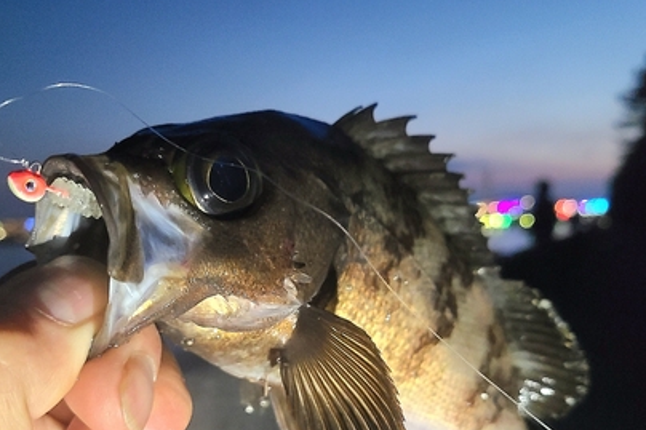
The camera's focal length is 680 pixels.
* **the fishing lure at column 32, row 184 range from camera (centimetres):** 16
